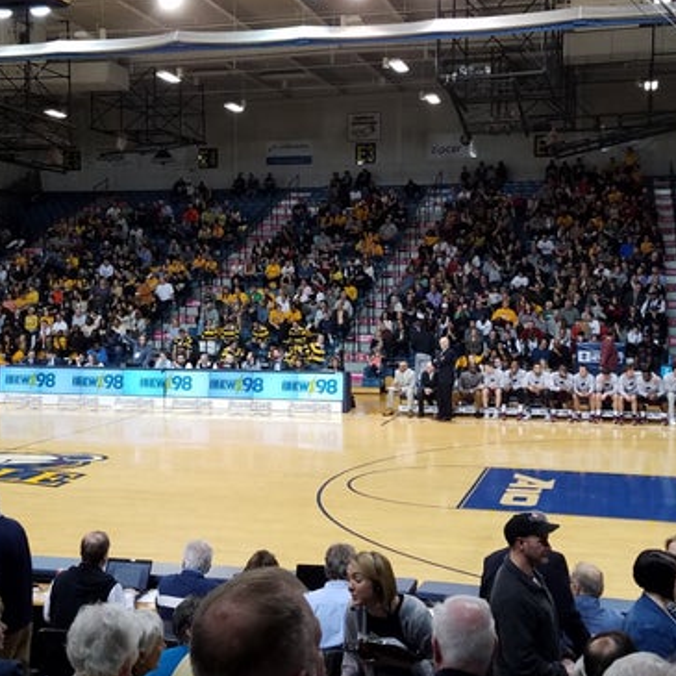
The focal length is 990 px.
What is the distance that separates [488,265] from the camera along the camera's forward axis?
23.7m

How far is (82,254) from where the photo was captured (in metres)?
27.5

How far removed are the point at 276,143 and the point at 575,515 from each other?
73.1 ft

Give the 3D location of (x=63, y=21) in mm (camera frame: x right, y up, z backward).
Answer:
(-5546, 6411, -19766)

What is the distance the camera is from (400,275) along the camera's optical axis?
84.5 feet

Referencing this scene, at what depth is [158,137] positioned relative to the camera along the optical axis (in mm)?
30065

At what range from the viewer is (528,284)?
22693 millimetres

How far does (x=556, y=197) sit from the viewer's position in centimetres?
2593

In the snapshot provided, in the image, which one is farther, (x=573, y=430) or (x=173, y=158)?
(x=173, y=158)

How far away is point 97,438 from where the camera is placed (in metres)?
15.5

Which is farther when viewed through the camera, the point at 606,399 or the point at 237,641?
the point at 606,399

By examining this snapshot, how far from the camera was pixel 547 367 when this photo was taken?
18.8 m

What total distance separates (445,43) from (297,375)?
8.93m

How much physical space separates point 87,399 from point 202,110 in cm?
1032

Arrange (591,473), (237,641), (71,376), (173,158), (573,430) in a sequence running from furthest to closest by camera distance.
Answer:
(173,158) > (71,376) > (573,430) > (591,473) > (237,641)

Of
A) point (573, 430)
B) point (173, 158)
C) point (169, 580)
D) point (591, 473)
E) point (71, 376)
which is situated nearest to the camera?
point (169, 580)

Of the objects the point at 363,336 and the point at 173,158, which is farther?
the point at 173,158

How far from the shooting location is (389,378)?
21201 mm

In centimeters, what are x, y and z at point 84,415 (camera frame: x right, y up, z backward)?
(-472, -144, -1837)

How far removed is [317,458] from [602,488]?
3.95 m

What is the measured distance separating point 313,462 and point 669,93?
59.7ft

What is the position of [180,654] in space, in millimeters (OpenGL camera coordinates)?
(-672, -1350, -4250)

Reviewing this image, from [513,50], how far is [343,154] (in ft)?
37.3
